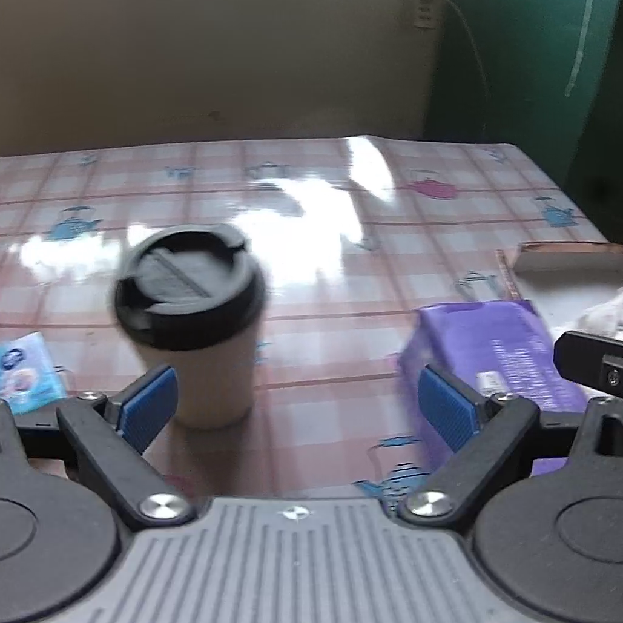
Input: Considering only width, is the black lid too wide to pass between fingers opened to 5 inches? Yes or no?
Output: No.
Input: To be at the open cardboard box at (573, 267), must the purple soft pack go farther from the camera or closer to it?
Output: Farther.
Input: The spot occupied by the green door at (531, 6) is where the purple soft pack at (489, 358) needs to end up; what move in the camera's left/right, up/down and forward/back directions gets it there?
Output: 13.8 inches to the right, then 22.7 inches up, then 18.3 inches forward.
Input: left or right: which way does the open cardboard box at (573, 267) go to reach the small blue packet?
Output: Left.
